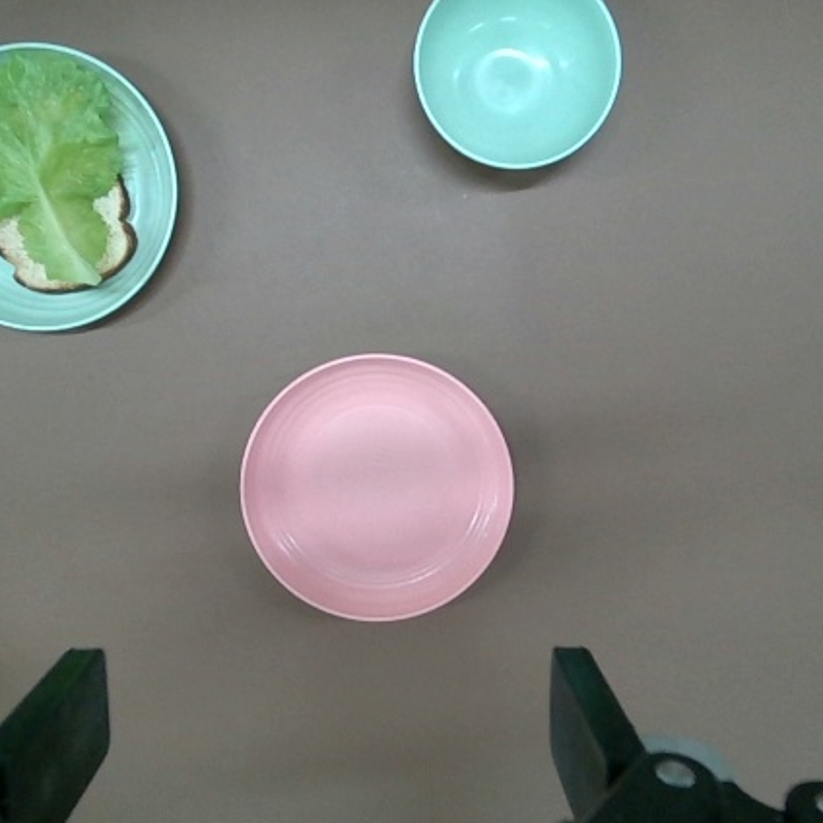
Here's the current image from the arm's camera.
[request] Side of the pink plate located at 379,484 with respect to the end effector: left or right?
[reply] right
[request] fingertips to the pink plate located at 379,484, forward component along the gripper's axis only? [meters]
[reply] 0.398 meters
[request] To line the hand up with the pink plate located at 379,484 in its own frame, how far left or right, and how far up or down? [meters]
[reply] right: 0.010 meters; down: 0.050 meters
